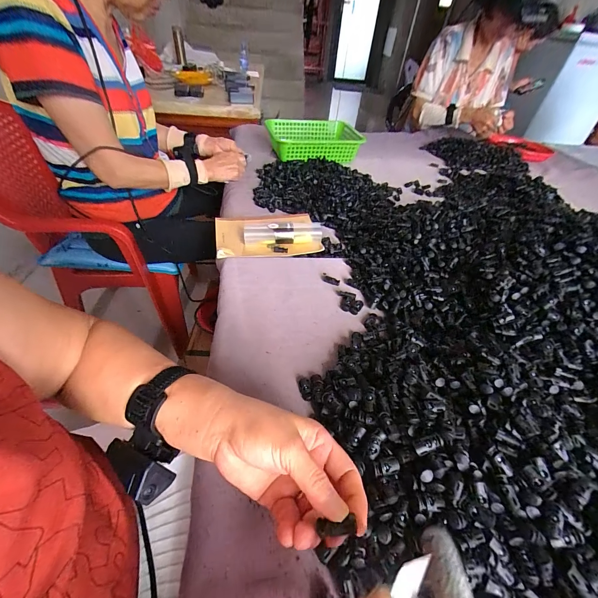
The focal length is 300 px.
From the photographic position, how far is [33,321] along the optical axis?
23.0 cm

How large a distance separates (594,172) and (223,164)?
4.450ft

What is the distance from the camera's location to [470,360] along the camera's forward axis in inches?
14.22

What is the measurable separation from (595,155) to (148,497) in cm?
202.4

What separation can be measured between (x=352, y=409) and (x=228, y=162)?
0.725 m

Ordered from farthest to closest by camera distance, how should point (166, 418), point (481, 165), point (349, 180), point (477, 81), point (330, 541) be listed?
point (477, 81) → point (481, 165) → point (349, 180) → point (166, 418) → point (330, 541)

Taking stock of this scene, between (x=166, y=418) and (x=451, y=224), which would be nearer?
(x=166, y=418)

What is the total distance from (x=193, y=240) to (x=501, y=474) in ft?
2.596

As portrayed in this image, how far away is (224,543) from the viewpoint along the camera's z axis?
0.864 ft

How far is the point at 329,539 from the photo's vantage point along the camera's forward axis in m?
0.205

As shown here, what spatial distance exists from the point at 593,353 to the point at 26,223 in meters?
0.999

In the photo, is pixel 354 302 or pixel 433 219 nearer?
pixel 354 302

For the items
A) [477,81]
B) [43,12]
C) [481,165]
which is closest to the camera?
[43,12]

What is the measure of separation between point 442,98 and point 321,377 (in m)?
1.389

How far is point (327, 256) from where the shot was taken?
0.587 m

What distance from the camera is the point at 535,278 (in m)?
0.425

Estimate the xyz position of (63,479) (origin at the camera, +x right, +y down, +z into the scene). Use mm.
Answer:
(-152, 117, 192)

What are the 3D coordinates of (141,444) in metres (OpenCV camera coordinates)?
(-0.139, 0.129, 0.262)

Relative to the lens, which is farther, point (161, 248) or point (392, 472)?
point (161, 248)

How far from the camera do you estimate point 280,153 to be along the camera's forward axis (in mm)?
922

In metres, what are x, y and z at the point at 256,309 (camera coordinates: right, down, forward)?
(-0.066, 0.016, 0.461)

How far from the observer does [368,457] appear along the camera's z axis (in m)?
0.281

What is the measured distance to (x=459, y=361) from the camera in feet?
1.203
